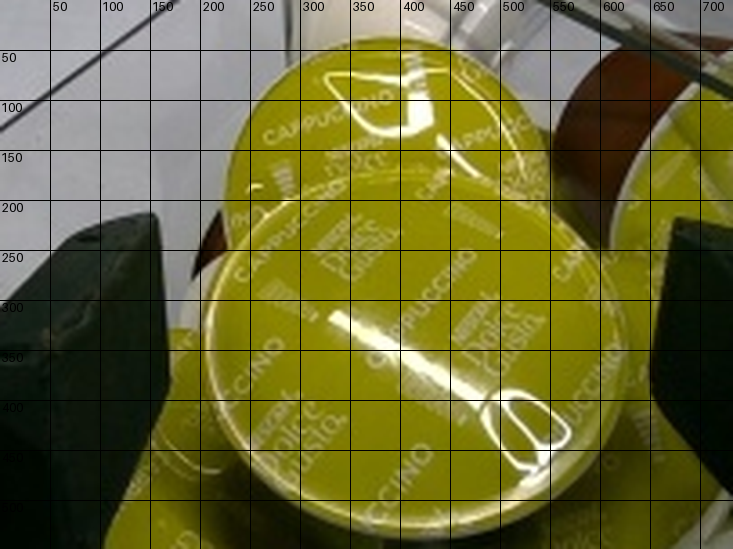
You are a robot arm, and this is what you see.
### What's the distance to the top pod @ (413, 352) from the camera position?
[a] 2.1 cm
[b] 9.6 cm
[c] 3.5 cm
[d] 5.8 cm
[b]

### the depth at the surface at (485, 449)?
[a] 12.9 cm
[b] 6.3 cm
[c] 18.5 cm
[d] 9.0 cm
[d]

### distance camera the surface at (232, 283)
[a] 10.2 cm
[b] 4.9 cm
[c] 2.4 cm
[a]

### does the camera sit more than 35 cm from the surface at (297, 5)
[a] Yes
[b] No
[b]

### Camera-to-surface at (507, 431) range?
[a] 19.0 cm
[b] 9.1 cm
[b]

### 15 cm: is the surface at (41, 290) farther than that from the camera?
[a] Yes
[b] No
[b]

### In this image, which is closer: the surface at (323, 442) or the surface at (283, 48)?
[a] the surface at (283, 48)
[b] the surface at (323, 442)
[b]

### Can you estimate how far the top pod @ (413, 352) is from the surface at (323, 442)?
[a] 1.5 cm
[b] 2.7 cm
[a]

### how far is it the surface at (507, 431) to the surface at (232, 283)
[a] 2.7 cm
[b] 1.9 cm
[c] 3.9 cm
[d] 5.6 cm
[c]

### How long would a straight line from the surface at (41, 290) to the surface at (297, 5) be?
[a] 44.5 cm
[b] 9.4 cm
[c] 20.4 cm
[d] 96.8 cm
[b]

